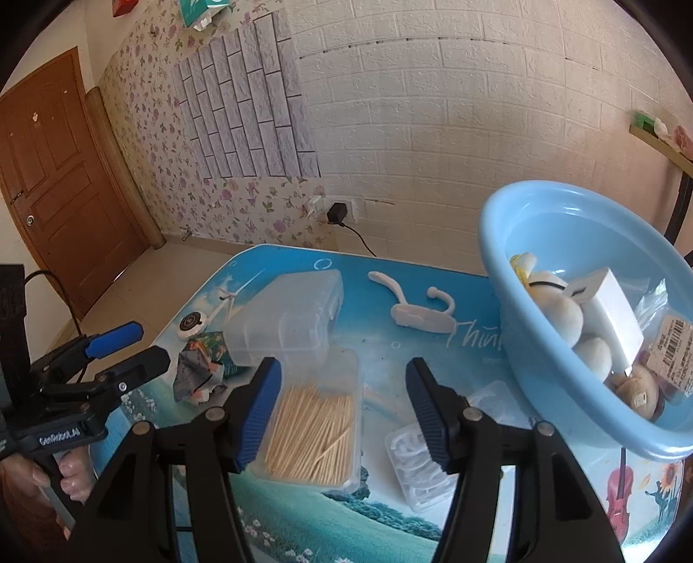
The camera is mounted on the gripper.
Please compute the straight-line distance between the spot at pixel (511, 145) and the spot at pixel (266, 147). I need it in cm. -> 75.4 centimeters
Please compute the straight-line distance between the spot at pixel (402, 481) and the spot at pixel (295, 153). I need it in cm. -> 87.3 centimeters
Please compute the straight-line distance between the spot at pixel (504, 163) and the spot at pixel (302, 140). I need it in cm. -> 58.3 centimeters
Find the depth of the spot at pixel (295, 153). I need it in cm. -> 76.6 centimeters
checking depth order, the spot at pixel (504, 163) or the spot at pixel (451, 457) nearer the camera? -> the spot at pixel (451, 457)
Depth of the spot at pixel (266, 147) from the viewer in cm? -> 79.0 centimeters
